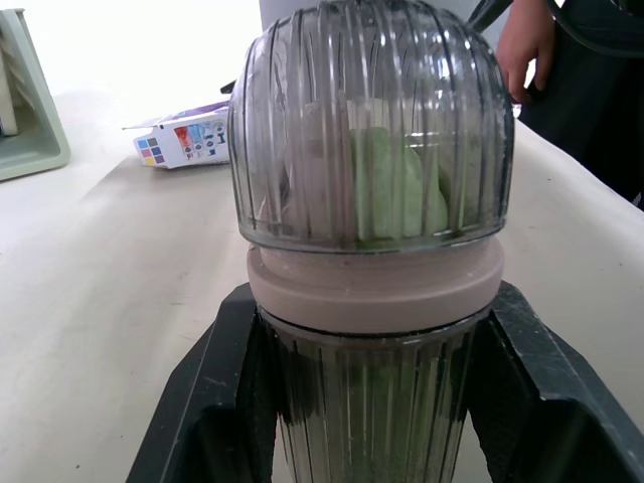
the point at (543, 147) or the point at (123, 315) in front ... The point at (123, 315)
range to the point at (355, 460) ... 7 centimeters
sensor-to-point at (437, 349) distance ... 6 centimeters
